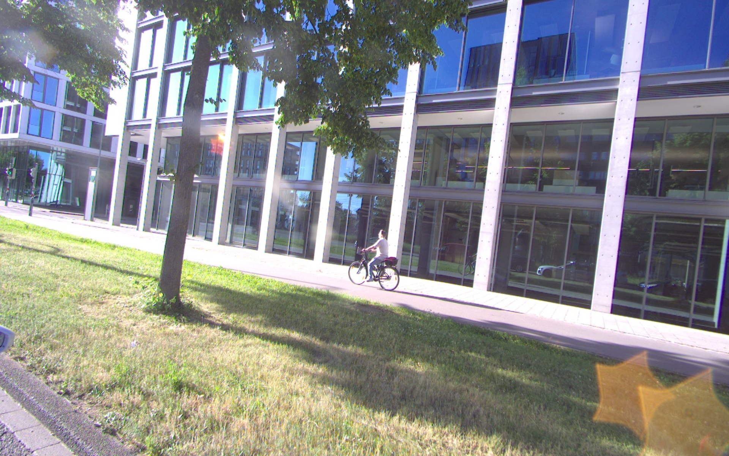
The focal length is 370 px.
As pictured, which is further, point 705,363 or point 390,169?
point 390,169

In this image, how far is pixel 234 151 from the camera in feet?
70.3

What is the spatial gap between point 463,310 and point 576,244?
717cm

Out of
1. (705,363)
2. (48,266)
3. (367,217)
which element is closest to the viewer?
(705,363)

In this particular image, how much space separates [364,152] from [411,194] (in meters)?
11.3

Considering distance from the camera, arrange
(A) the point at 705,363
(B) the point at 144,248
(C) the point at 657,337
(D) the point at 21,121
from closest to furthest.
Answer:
(A) the point at 705,363 < (C) the point at 657,337 < (B) the point at 144,248 < (D) the point at 21,121

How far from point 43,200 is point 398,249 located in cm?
4811

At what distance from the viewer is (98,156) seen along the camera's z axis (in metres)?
42.9

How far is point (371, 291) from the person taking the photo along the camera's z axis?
10758mm

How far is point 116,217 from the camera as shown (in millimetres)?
27540

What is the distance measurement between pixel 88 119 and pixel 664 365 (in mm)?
52721

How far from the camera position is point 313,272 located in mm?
13681

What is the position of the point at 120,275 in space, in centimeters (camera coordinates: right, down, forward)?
(-512, 74, 780)

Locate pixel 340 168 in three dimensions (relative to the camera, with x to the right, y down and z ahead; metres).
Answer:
(-1.22, -3.16, 17.71)

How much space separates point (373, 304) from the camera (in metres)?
8.71

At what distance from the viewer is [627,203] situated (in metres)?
13.0

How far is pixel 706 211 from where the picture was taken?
1189 centimetres

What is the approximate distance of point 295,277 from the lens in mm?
11864

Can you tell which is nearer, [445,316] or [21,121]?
[445,316]

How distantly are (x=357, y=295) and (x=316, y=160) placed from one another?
39.5 ft

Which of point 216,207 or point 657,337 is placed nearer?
point 657,337

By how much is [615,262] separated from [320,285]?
356 inches

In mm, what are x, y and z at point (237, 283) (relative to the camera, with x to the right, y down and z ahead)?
(-3128, 1051, 9117)
